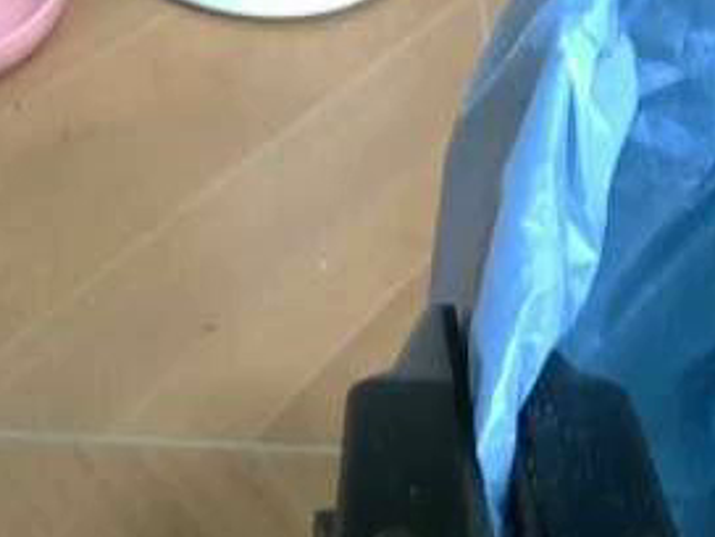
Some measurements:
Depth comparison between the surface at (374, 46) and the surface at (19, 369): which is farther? the surface at (374, 46)
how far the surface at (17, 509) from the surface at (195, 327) 14.5 centimetres
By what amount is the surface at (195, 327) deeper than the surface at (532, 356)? 49.5 centimetres
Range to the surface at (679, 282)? 18.9 centimetres
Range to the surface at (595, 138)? 11.3 centimetres
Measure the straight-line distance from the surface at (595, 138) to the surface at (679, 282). 8.8 centimetres
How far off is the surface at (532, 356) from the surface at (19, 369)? 51.8 centimetres
